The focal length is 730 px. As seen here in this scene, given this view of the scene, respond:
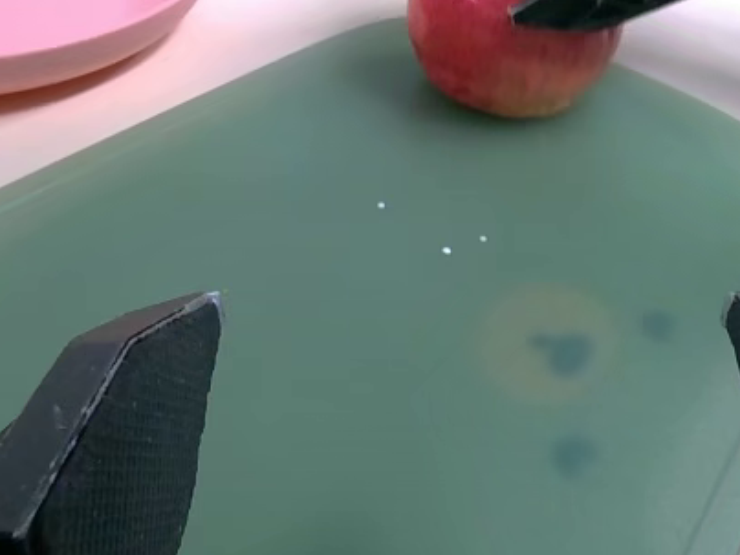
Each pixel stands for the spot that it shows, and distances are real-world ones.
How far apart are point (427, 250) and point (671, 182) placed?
0.100m

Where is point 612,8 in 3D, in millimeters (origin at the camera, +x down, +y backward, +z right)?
(-86, -223, 77)

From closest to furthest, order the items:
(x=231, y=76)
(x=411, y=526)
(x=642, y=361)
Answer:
(x=411, y=526), (x=642, y=361), (x=231, y=76)

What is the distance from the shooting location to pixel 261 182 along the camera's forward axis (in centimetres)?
23.4

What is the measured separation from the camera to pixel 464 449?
0.561 ft

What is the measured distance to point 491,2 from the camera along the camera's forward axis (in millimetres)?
229

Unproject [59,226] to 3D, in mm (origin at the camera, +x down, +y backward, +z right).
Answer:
(-15, -214, -90)

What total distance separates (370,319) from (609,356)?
6.6cm

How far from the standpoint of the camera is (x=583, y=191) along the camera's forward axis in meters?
0.243

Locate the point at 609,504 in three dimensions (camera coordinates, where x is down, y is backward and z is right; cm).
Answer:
(5.2, -16.3, 5.4)

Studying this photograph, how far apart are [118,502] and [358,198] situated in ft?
0.555

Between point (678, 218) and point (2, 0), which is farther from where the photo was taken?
point (2, 0)

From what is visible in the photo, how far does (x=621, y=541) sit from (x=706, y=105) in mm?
208

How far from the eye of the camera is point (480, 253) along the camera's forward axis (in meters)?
0.218

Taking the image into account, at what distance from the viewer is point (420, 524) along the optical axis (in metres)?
0.157

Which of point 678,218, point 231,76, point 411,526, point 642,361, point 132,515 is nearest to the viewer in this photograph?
point 132,515

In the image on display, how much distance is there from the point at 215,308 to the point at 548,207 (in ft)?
0.524

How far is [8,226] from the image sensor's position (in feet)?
0.696

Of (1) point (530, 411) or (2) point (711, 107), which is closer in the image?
(1) point (530, 411)

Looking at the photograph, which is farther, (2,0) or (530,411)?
(2,0)

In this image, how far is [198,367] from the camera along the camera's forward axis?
3.71 inches

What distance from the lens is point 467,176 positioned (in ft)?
0.801

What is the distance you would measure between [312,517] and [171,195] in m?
0.116
